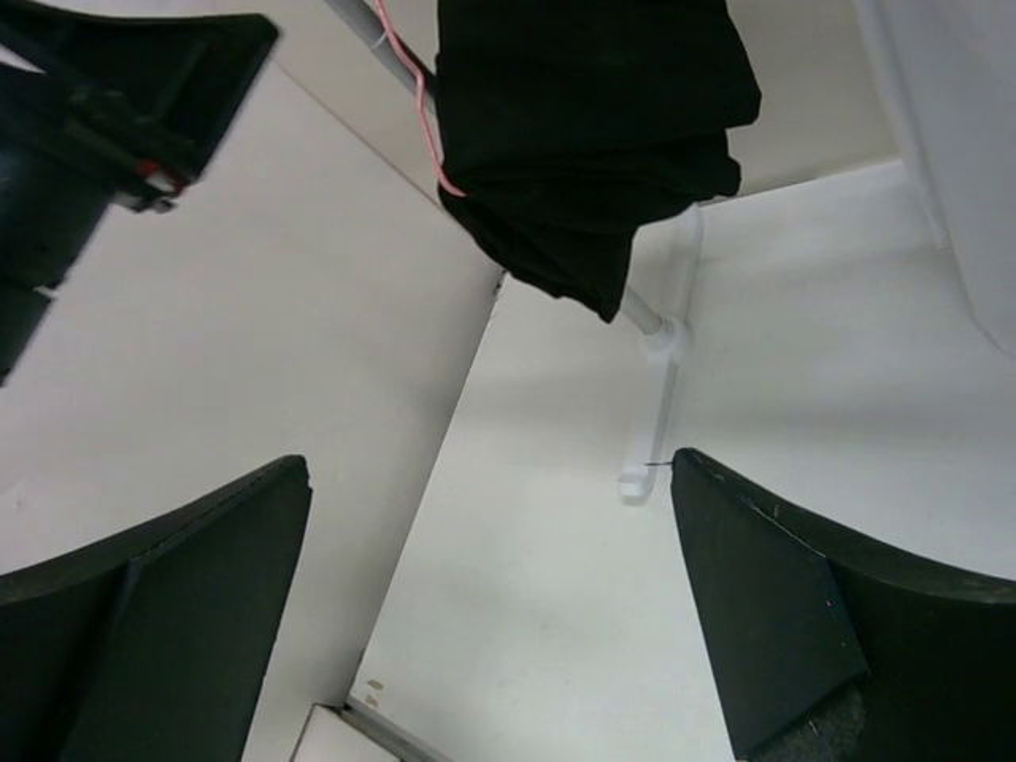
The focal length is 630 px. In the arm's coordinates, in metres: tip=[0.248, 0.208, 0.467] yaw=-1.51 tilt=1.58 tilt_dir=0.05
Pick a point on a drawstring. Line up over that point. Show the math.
Drawstring: at (386, 23)
Spot straight below the gripper: (948, 753)
Offset right in the picture: about -0.080 m
Offset up in the picture: about 0.378 m
Picture right, in the arm's axes = (cos(yaw), sin(yaw)) = (cos(-1.51), sin(-1.51)) = (0.061, -0.998)
Picture up, in the arm's axes = (-sin(yaw), cos(yaw)) = (0.998, 0.061)
Move = offset right * picture right + offset up * picture up = -0.080 * (0.061, -0.998) + 0.378 * (0.998, 0.061) = (0.372, 0.103) m
New position = tip + move = (0.248, 0.208) + (0.372, 0.103) = (0.620, 0.311) m
Distance to move = sqrt(0.372^2 + 0.103^2) = 0.386 m
Lined up before moving (within 0.02 m)? 0.386 >= 0.02, so no
